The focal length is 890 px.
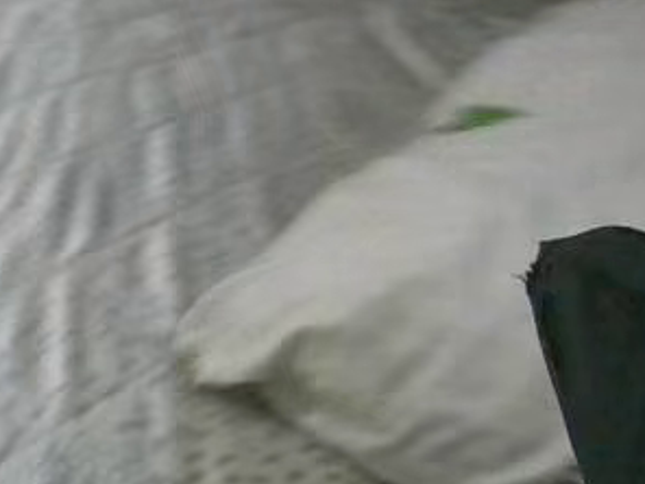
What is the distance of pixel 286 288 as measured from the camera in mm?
440

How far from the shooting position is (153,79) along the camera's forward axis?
76.4 cm

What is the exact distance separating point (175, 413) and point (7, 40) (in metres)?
0.475

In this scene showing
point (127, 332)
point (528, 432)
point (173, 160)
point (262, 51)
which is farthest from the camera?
point (262, 51)

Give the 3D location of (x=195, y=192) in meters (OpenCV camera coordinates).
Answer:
(-0.092, -0.035, 0.626)

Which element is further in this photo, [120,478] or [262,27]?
[262,27]

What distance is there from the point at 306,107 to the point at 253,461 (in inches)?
15.87

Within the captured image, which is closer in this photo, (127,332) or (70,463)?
(70,463)

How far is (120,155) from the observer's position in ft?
2.126

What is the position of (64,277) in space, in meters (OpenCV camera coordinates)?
(-0.156, 0.022, 0.518)

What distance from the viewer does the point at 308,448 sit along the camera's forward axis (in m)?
0.451

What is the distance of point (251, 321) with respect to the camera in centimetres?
44.4

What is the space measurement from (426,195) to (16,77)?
1.417 ft

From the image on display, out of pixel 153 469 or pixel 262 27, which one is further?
pixel 262 27

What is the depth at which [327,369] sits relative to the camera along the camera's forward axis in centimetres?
41.8

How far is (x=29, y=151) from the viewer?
2.063 ft

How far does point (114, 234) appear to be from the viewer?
22.30 inches

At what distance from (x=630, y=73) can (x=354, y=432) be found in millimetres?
253

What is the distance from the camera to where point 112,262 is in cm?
54.0

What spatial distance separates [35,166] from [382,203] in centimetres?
28.8

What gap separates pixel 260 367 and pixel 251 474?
0.051m

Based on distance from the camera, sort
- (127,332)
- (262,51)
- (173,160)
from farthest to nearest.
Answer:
1. (262,51)
2. (173,160)
3. (127,332)

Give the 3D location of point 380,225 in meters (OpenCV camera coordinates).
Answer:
(0.026, -0.008, 0.438)
